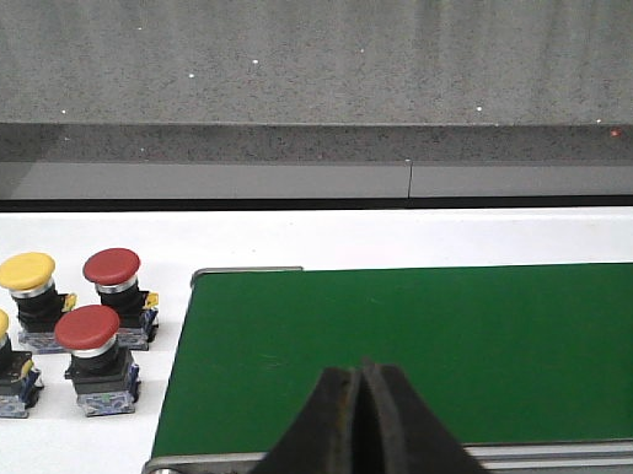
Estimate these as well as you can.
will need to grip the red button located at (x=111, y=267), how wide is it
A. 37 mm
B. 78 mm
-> A.
